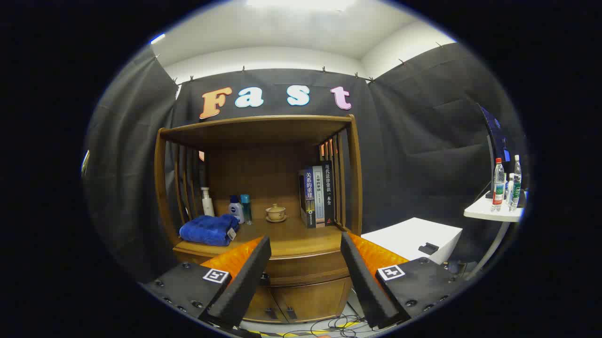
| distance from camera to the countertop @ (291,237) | 18.9 inches |
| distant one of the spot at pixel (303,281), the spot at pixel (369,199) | The spot at pixel (369,199) |
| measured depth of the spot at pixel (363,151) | 49.3 inches |
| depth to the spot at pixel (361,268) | 3.0 inches |
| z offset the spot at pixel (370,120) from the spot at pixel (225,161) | 24.8 inches |
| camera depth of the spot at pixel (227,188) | 27.0 inches |
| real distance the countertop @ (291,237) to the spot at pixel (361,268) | 17.5 inches |
